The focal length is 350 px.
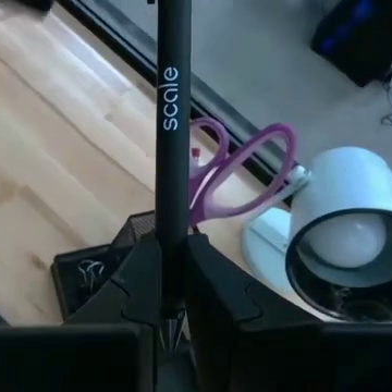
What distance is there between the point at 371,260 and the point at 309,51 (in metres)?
2.422

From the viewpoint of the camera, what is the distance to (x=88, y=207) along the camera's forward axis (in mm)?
369

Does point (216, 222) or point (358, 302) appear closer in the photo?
point (358, 302)

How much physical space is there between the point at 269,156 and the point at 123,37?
259mm

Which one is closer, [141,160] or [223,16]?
[141,160]

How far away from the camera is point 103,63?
47.0 centimetres

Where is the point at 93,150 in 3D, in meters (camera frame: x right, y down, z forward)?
(-0.120, -0.053, 0.404)

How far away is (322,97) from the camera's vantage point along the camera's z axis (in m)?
2.250

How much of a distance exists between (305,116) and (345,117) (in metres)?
0.310

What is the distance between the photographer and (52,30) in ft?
1.501

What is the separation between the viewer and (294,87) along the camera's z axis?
7.142ft

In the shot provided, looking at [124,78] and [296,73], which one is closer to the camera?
[124,78]

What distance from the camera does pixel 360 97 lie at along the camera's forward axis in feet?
7.940

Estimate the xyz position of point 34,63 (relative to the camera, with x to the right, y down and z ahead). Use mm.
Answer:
(-204, -168, 422)

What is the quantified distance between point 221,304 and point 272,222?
397 millimetres

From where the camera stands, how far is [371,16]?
2207mm

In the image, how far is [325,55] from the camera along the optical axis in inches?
97.23

